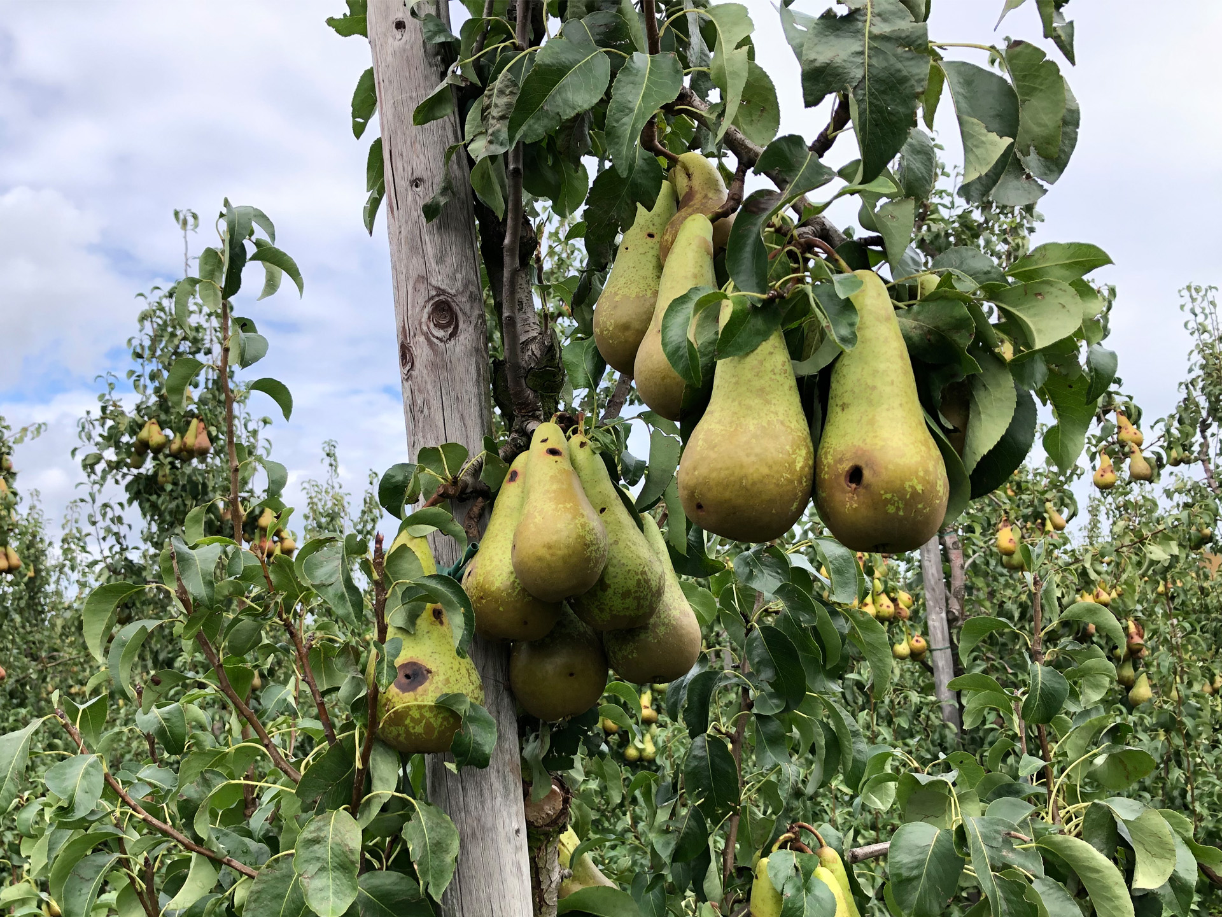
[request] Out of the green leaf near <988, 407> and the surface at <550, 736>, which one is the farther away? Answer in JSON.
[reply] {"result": "surface at <550, 736>"}
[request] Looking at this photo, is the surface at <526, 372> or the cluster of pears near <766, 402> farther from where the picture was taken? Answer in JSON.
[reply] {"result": "surface at <526, 372>"}
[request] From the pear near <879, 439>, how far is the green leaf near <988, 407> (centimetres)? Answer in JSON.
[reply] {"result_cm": 6.8}
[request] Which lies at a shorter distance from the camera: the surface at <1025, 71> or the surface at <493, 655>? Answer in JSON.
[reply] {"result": "surface at <1025, 71>"}
